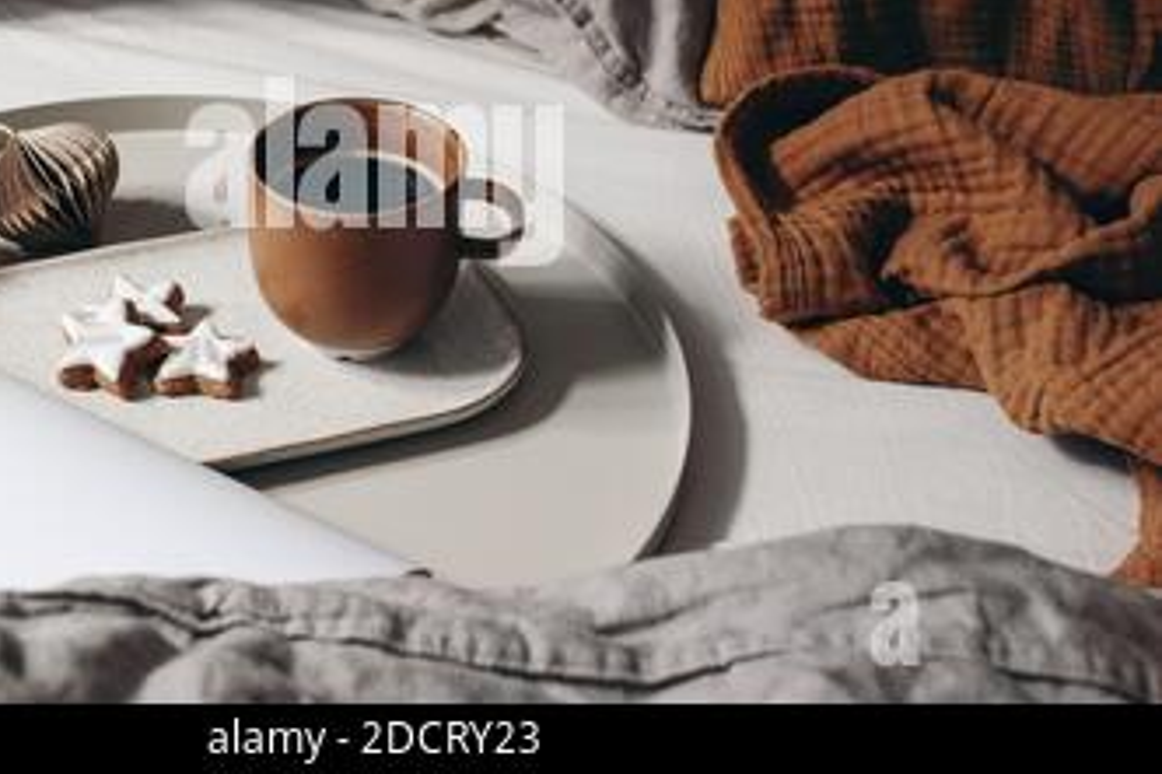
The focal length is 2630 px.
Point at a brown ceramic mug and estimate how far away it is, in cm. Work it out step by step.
Location: (365, 222)
Edge pixels: (330, 351), (397, 103)
Size in the image = √((397 − 330)² + (351 − 103)²) = 257 px
Real size ≈ 9.9 cm
Depth = focal length × real size / size in the image = 2630 × 9.9 / 257 = 101.3 cm
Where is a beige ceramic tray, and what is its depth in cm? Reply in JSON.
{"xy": [418, 485], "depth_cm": 99.8}
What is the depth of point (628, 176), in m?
1.217
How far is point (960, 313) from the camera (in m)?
1.077
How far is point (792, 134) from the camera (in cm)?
118.8
